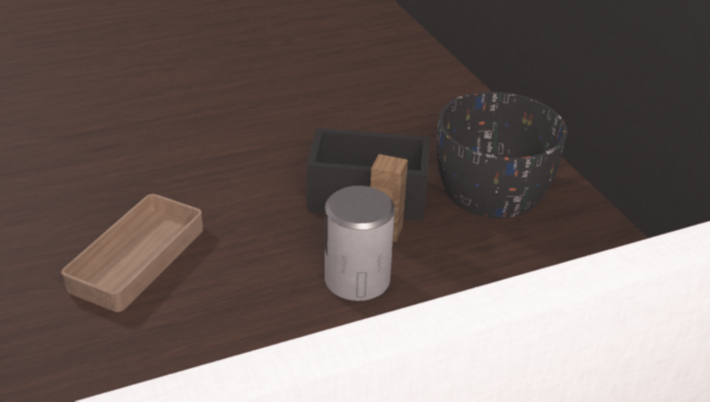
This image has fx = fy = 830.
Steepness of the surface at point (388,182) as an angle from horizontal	90°
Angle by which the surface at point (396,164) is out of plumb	90°
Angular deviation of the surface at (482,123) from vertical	6°
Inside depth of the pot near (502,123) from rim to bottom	9.7cm
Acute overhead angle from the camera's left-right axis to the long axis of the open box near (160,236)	64°
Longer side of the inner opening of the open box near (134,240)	15.8cm
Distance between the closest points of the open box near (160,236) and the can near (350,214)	16.8cm
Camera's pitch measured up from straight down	53°
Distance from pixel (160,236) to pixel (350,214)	26.3cm
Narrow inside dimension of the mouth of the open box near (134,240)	7.2cm
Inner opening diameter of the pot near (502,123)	14.9cm
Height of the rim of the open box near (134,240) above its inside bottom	2.3cm
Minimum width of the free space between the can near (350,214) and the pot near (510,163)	13.7cm
